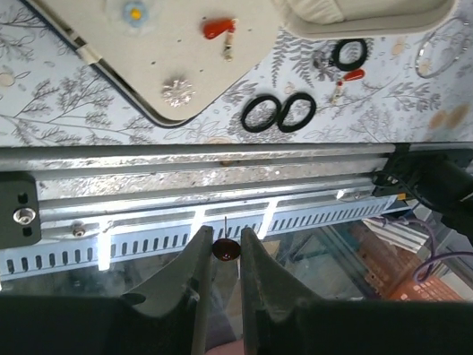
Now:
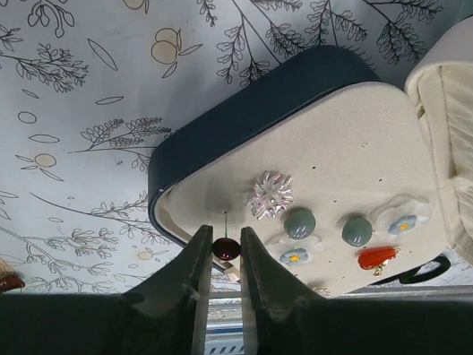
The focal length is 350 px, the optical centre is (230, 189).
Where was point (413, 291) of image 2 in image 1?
[299, 153]
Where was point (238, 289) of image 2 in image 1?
[123, 141]
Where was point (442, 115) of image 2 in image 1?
out of view
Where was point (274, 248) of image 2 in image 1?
[113, 4]
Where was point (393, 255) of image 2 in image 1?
[232, 27]
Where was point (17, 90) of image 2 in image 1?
out of view
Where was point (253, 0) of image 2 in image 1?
out of view
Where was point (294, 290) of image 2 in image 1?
on the gripper
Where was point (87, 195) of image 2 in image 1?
out of view
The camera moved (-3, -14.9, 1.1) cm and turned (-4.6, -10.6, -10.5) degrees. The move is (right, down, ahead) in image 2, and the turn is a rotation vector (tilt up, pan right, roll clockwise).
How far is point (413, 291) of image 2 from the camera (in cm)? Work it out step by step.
Same point in image 1: (299, 153)
Lens distortion: small
With the camera's turn undone = (299, 153) rotated by (4.6, 10.6, 10.5) degrees = (379, 142)
Disparity in y = 142 − 291 = -149 px
Pixels from centre = 142 − 189 = -47 px
Depth = (focal length × move down − pixels from centre × move ahead) / disparity = (350 × (-14.9) − (-47) × 1.1) / (-149) = (-5215 − (-51.7)) / (-149) = -5163.3 / (-149) = 34.7 cm
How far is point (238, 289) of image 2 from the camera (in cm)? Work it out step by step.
Same point in image 1: (123, 141)
Lens distortion: small
With the camera's turn undone = (123, 141) rotated by (4.6, 10.6, 10.5) degrees = (202, 102)
Disparity in y = 102 − 289 = -187 px
Pixels from centre = 102 − 189 = -87 px
Depth = (focal length × move down − pixels from centre × move ahead) / disparity = (350 × (-14.9) − (-87) × 1.1) / (-187) = (-5215 − (-95.7)) / (-187) = -5119.3 / (-187) = 27.4 cm
